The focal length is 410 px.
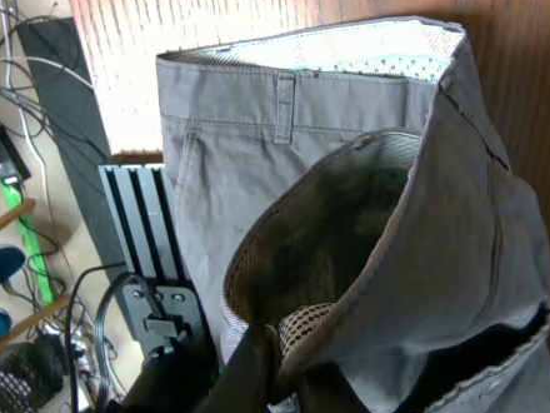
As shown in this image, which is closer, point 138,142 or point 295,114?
point 295,114

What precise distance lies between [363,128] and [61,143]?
134.8cm

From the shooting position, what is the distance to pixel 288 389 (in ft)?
0.247

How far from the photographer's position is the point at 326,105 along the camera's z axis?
0.824ft

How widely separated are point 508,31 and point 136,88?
24.7 centimetres

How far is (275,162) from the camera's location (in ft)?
0.886

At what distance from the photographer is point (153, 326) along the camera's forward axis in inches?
13.42

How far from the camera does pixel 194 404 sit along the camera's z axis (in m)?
0.372

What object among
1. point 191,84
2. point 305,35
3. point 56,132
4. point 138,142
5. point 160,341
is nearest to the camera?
point 305,35

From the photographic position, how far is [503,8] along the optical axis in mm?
226

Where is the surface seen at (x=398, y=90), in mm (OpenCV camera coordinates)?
(72, -68, 237)

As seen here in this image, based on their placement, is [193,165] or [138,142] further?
[138,142]

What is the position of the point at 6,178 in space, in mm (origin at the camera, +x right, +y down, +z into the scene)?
(-972, -102, 1473)

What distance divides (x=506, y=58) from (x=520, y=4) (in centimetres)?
2.9

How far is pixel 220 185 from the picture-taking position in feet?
0.932

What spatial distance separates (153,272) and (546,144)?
11.98 inches

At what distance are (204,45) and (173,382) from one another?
28.3 centimetres

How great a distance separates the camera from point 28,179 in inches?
57.72

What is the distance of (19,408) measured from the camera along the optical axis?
1495 mm

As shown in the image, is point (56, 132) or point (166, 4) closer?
point (166, 4)

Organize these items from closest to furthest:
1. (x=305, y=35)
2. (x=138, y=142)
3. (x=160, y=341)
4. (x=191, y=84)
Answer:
(x=305, y=35), (x=191, y=84), (x=138, y=142), (x=160, y=341)

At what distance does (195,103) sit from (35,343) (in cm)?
169.4

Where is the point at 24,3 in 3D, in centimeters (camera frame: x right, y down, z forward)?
(-73.1, -59.2, 117.4)
